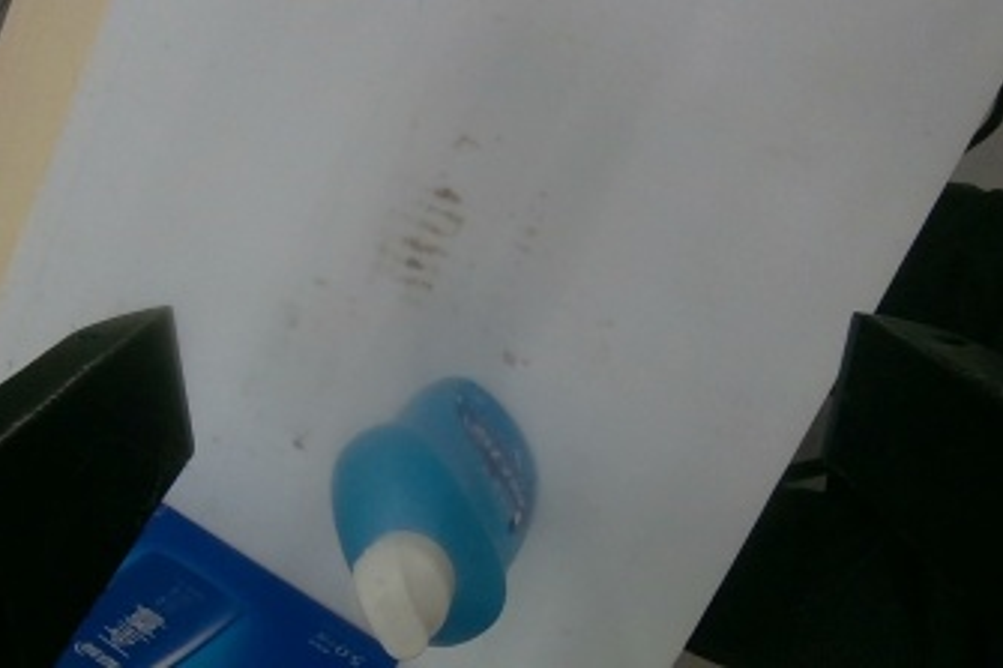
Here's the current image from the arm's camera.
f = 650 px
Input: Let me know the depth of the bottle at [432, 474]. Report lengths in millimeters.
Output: approximately 236 millimeters
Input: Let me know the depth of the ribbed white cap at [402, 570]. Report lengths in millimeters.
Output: approximately 201 millimeters
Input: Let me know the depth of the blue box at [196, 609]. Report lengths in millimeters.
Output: approximately 353 millimeters
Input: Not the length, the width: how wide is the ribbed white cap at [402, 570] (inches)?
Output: approximately 1.1 inches
